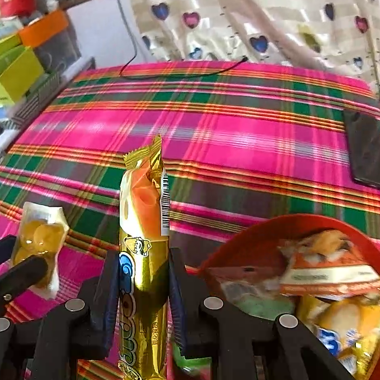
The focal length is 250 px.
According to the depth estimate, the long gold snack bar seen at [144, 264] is 10.1 cm from the camera.
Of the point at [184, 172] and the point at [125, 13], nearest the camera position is the point at [184, 172].
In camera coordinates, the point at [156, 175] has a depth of 11.1 cm.
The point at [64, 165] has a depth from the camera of 38.2 cm.
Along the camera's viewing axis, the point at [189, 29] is 55.0 cm out.
